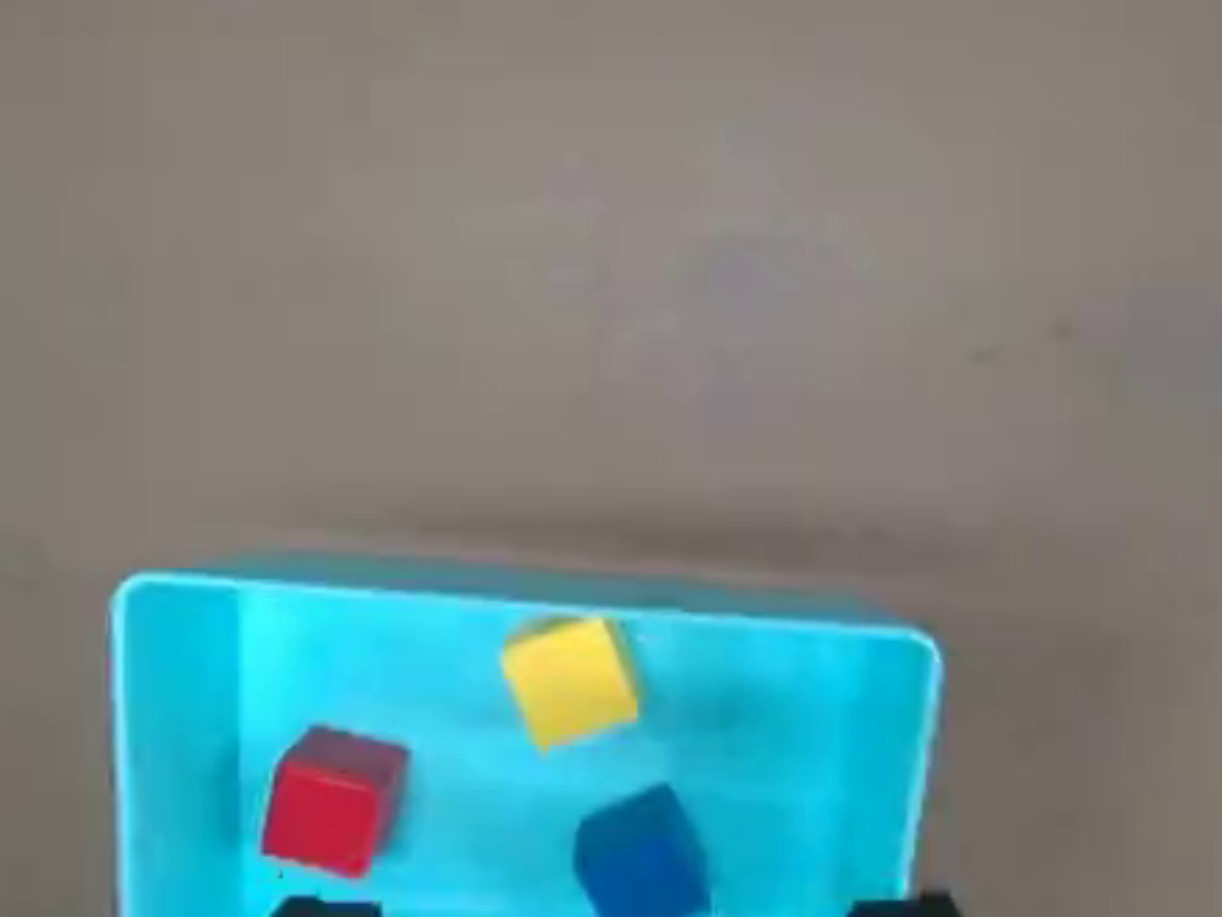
**Question:** Making a two-panel strip of the yellow block at x=566, y=671 and the red block at x=339, y=782 arranged as they are in the photo, which panel goes on the left, the yellow block at x=566, y=671 or the red block at x=339, y=782?
**Answer:** The red block

**Question:** Tapping the red block at x=339, y=782 on its left side as the camera sees it: will that move the red block at x=339, y=782 away from the blue block at x=641, y=860?
**Answer:** No

**Question:** If you convert top-origin pixel y to y-up coordinates using y' = height - y, which has the smaller y', the blue block at x=641, y=860 or the yellow block at x=566, y=671?
**Answer:** The blue block

